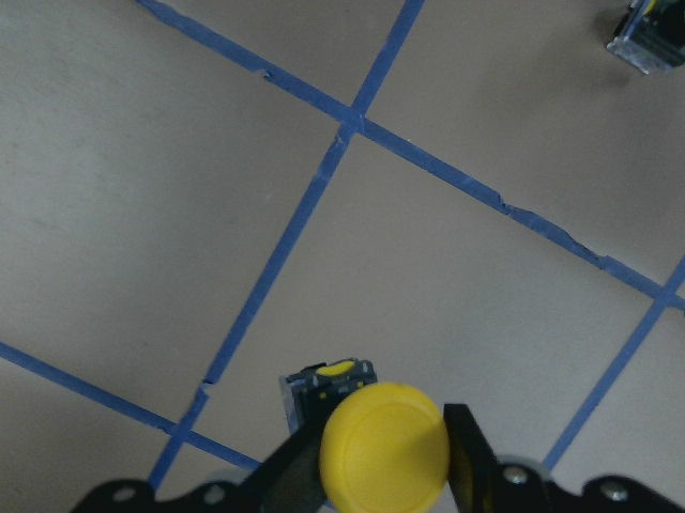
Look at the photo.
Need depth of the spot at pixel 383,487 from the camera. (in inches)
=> approximately 5.3 inches
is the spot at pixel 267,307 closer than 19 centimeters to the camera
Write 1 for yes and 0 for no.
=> 0
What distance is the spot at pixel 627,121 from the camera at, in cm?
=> approximately 30.8 centimeters
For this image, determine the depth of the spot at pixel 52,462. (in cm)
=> approximately 34.5 centimeters
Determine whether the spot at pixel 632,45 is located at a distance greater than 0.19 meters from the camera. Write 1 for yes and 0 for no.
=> 1
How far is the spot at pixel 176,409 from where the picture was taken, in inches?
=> approximately 13.4 inches
